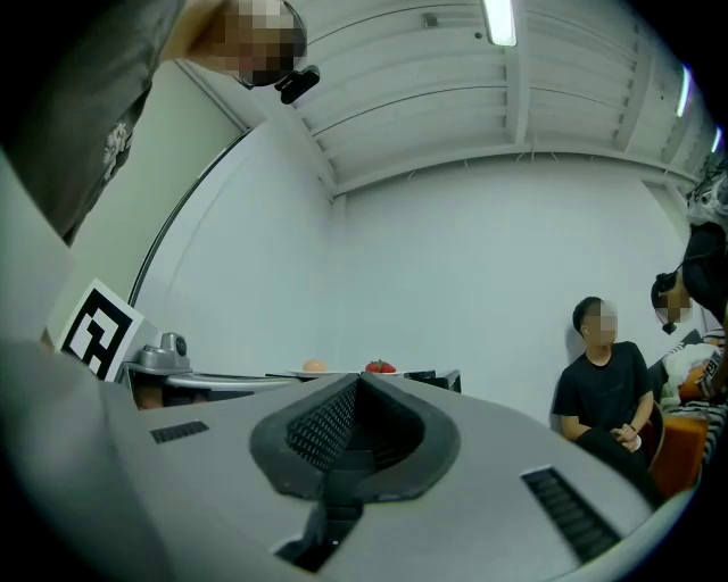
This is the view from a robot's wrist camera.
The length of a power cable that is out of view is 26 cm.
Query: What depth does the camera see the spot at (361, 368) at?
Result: The camera is 1052 mm from the spot at (361, 368).
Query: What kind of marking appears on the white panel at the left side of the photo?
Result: A black, square fiducial-style marker
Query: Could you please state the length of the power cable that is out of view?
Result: The power cable that is out of view is 26 cm long.
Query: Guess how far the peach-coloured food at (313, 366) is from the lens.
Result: That's 350 mm.
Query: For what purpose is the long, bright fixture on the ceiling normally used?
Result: It is normally used to illuminate the room.
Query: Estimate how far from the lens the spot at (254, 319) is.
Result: Maybe 705 mm.
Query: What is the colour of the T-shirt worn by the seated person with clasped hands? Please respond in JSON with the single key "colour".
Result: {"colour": "black"}
